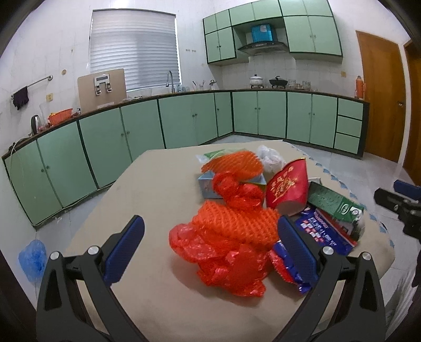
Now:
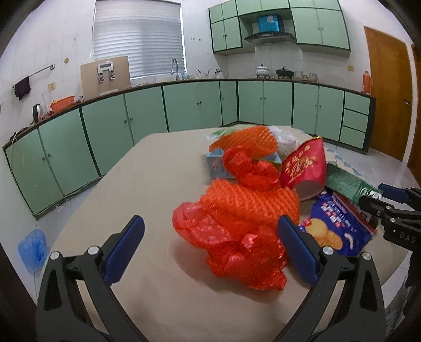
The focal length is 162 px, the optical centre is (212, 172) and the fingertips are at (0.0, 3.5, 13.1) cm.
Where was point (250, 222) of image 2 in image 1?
[234, 240]
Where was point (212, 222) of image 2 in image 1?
[201, 241]
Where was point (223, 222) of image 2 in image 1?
[210, 241]
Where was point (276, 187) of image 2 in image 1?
[259, 209]
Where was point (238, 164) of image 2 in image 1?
[225, 189]
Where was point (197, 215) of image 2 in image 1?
[189, 235]
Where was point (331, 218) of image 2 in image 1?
[311, 234]
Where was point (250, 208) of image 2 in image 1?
[234, 229]
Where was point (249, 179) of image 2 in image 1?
[235, 201]
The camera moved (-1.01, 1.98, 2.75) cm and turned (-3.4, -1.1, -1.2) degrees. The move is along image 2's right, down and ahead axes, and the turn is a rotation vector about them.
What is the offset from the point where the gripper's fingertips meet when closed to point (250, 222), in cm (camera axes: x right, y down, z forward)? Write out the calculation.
Same point in image 1: (234, 240)
Lens distortion: small
With the camera's turn undone = (234, 240) rotated by (3.4, 1.1, 1.2) degrees = (235, 230)
Parallax in x = 235 − 250 = -15 px
Pixels from centre = 235 − 212 = 23 px
Depth = (focal length × move right − pixels from centre × move ahead) ÷ parallax = (162 × (-1.01) − 23 × 2.75) ÷ (-15) = (-163.62 − 63.25) ÷ (-15) = -226.87 ÷ (-15) = 15.1 cm
Right of the camera ≈ 3.7 cm
Down from the camera ≈ 4.9 cm
Offset = (right, down, depth) − fingertips = (3.7, 4.9, 15.1) − (0.0, 3.5, 13.1) = (3.7, 1.4, 2.0) cm
Between the fingers? no
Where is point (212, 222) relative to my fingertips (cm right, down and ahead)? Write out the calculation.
Same point in image 1: (201, 241)
Lens distortion: small
With the camera's turn undone = (201, 241) rotated by (3.4, 1.1, 1.2) degrees = (203, 230)
Parallax in x = 203 − 212 = -9 px, too small to triangulate
Depth by eye ≈ 14.1 cm
Right of the camera = (x − centre x) × depth ÷ focal length = (212 − 212) × 14.1 ÷ 162 = 0.0 cm
Down from the camera = (y − centre y) × depth ÷ focal length = (222 − 172) × 14.1 ÷ 162 = 4.4 cm
Offset = (right, down, depth) − fingertips = (0.0, 4.4, 14.1) − (0.0, 3.5, 13.1) = (0.0, 0.9, 1.0) cm
Between the fingers? maybe
